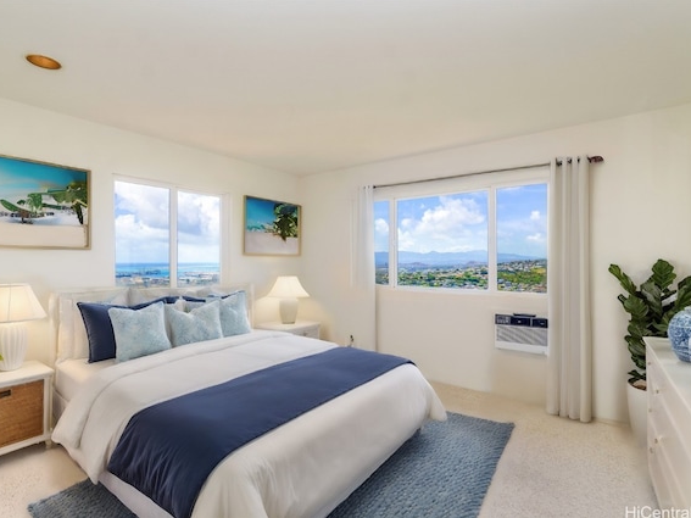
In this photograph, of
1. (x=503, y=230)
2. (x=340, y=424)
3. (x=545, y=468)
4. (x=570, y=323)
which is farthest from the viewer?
(x=503, y=230)

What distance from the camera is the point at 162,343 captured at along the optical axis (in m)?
2.76

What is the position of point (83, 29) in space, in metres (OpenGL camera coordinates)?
(-1.35, 1.18, -1.82)

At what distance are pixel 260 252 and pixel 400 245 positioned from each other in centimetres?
174

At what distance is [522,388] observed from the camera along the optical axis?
357 centimetres

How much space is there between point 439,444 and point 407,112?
8.34 ft

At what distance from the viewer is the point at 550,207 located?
334cm

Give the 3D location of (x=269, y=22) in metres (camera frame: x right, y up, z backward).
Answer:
(-0.38, 1.18, -1.79)

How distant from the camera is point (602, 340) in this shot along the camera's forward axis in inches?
124

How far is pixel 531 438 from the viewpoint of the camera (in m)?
2.82

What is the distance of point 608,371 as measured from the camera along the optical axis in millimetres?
3126

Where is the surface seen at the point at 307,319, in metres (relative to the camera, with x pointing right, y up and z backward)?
(-0.53, -0.84, -4.97)

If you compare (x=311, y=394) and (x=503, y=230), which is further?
(x=503, y=230)

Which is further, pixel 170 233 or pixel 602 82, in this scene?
pixel 170 233

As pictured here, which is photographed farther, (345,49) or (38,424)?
(38,424)

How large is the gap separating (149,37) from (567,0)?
2064mm

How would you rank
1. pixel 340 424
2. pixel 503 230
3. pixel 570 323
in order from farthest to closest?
pixel 503 230 > pixel 570 323 > pixel 340 424

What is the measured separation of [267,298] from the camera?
15.0ft

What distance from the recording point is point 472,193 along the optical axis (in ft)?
12.9

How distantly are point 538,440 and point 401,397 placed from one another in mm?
1216

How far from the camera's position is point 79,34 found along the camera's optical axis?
1.86 metres

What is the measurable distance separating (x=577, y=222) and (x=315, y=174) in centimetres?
310

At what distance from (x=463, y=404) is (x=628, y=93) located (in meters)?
2.82
